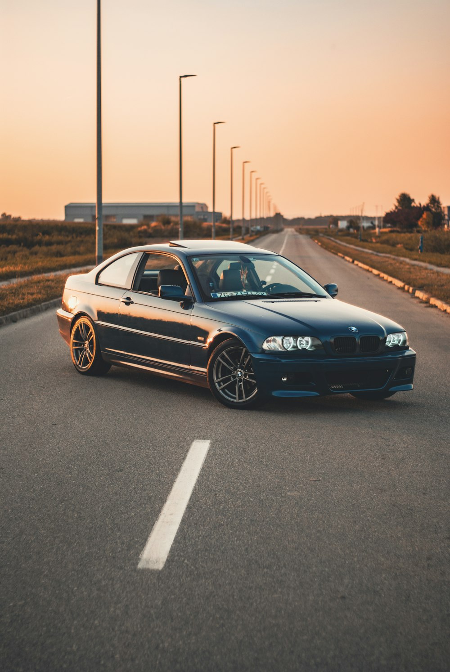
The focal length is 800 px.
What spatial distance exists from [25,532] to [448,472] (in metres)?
2.73

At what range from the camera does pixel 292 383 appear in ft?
22.7

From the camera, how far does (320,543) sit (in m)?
3.99

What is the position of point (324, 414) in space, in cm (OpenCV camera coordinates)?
(87, 68, 704)

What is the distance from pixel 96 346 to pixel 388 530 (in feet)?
17.3

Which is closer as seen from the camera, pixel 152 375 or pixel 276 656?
pixel 276 656

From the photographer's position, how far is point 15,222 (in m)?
67.1

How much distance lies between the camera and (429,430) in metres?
6.43

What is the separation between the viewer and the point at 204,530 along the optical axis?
4.18 metres

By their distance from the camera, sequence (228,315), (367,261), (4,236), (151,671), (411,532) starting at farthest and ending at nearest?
1. (4,236)
2. (367,261)
3. (228,315)
4. (411,532)
5. (151,671)

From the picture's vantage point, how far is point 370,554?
3850 mm

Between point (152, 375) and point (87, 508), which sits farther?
point (152, 375)

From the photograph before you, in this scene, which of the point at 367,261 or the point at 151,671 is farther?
the point at 367,261

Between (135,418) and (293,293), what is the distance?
7.44ft

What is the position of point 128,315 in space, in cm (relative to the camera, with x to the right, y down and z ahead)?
(-101, -21, 845)

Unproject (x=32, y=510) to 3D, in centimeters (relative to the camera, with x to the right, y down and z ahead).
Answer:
(-108, 98, 453)

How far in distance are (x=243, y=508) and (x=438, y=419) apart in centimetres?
285

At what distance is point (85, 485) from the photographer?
4992 millimetres

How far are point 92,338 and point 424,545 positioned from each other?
5644mm

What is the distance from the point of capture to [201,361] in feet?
24.6

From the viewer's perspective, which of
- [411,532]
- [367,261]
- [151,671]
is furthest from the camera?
[367,261]

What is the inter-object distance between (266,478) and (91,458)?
130 centimetres

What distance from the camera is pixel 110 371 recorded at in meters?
9.40
